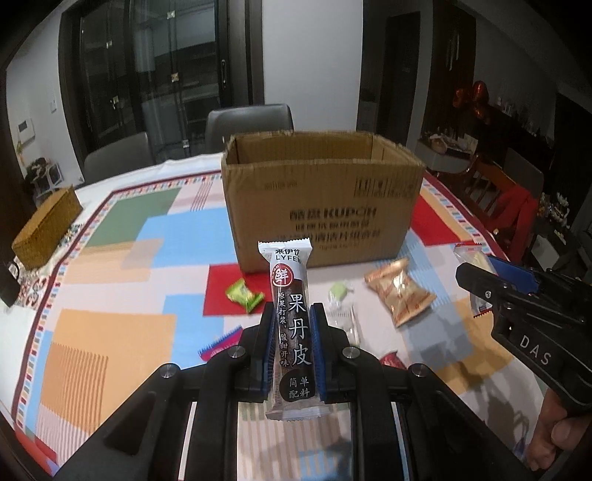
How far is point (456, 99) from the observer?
1587 mm

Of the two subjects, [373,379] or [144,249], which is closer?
[373,379]

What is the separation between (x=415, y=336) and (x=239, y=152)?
35.7 cm

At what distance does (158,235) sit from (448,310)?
0.494 meters

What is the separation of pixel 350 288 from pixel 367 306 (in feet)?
0.114

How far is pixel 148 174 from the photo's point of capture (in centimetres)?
59.1

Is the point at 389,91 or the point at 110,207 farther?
the point at 389,91

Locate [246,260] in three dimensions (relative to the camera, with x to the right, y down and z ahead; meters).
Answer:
(-0.059, 0.011, 0.284)

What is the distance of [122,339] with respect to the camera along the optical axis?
8.78 inches

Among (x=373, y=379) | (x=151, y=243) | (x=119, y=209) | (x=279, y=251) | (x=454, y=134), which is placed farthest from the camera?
(x=454, y=134)

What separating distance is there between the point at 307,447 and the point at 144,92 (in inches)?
73.17

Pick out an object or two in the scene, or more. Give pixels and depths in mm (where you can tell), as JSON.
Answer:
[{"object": "open cardboard box", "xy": [322, 200], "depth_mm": 236}, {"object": "pale green candy", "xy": [339, 291], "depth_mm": 277}, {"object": "wicker box", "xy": [48, 226]}, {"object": "gold bag", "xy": [402, 296], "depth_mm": 244}, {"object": "long dark haw-roll snack bar", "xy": [294, 329], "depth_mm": 102}]

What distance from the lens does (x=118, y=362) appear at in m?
0.199

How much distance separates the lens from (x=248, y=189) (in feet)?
0.714

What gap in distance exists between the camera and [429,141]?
186.8 centimetres

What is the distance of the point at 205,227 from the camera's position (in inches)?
15.10

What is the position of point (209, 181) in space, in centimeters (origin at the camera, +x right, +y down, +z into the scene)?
(-20.6, -17.1, 51.5)

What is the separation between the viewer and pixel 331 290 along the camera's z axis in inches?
10.95
